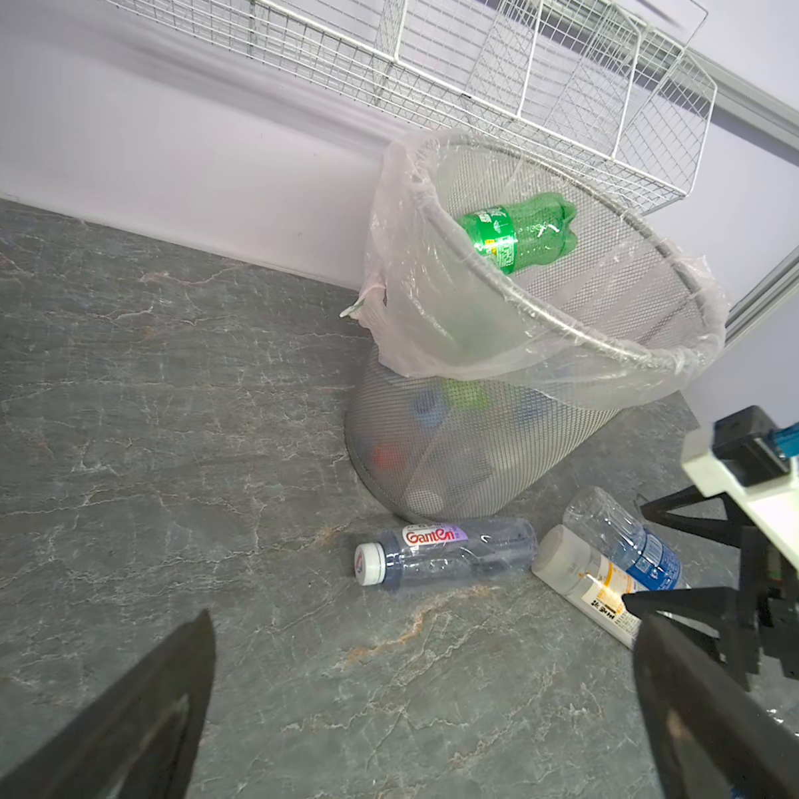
The camera defines the axes x right, y down, z forward. What's the position of the red-lettered label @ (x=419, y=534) relative to it in centimetres?
(0.7, 11.8, 40.4)
Taking the camera as the origin, where is the green plastic bottle? Express it as x, y, z in centimetres along x right, y down, z forward.
(10.1, -13.7, 41.7)
